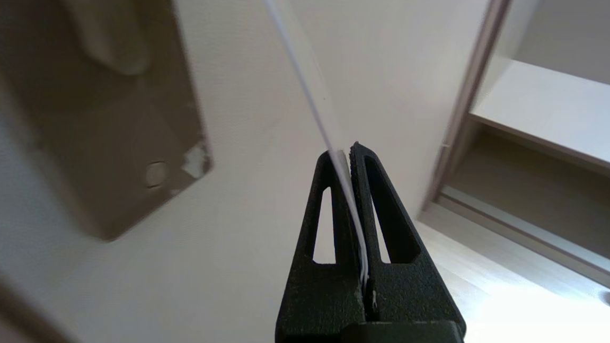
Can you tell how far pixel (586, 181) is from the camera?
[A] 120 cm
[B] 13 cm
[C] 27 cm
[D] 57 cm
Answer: [A] 120 cm
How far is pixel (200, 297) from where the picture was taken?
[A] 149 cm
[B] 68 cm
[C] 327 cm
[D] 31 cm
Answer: [D] 31 cm
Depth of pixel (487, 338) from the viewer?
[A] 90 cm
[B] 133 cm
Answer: [A] 90 cm
